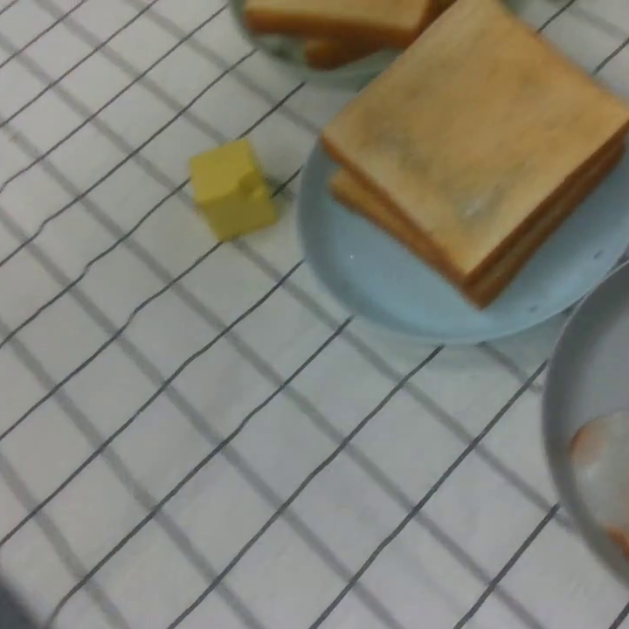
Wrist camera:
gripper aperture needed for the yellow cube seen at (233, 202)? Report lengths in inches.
approx. 1.5 in

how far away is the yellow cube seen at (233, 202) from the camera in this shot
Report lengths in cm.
approx. 42.8 cm

